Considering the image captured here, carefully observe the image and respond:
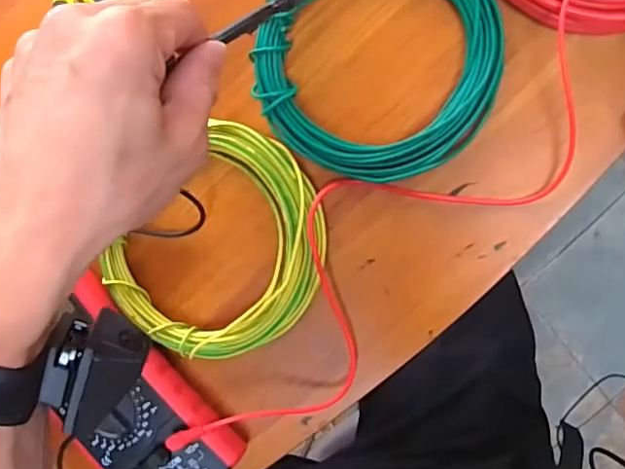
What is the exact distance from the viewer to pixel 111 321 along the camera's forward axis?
10.03 inches

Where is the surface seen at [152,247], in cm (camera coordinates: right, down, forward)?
(-9.7, 1.0, 35.5)

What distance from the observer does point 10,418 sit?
0.230m

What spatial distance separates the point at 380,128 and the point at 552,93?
101 millimetres

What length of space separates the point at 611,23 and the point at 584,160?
0.257 feet

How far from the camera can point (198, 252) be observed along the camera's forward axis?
0.353 m

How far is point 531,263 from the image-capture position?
100.1 centimetres

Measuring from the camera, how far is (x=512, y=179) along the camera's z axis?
31.9 centimetres

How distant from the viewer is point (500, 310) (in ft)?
1.856

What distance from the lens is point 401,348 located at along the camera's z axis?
0.339 m

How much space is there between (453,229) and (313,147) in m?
0.090

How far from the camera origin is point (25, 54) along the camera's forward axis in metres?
0.209

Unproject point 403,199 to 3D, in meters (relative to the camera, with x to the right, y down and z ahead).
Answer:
(0.050, -0.019, 0.329)

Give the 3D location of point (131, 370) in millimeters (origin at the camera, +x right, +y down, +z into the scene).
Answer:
(-79, 63, 254)

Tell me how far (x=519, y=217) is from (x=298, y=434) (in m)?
0.182

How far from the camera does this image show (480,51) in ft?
0.987

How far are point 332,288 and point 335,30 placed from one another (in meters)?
0.149
